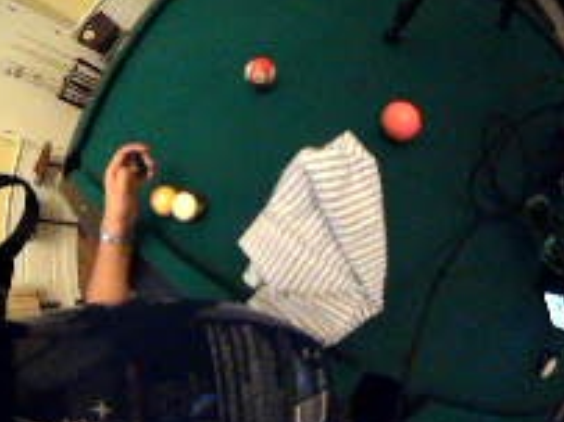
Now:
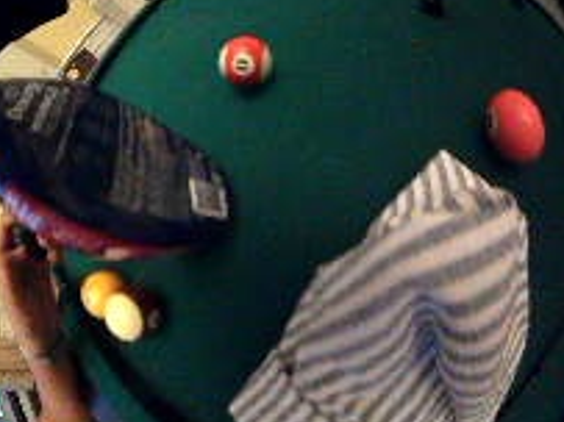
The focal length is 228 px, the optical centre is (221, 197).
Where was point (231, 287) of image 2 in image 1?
[245, 189]
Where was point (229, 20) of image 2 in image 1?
[251, 25]
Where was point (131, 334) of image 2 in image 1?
[188, 215]
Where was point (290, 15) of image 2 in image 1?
[293, 32]
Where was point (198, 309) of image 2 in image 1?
[226, 203]
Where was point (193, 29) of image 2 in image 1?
[222, 24]
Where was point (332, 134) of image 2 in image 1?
[301, 117]
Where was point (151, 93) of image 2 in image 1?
[190, 72]
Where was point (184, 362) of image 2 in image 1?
[215, 236]
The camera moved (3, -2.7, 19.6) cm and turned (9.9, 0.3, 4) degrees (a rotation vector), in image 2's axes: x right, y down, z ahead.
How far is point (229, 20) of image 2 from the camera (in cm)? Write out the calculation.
Match in image 1: (251, 25)
Lens distortion: too large to triangulate
Depth ≈ 34.0 cm
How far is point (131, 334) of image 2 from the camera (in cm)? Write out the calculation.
Match in image 1: (188, 215)
Lens distortion: too large to triangulate
Depth ≈ 17.6 cm
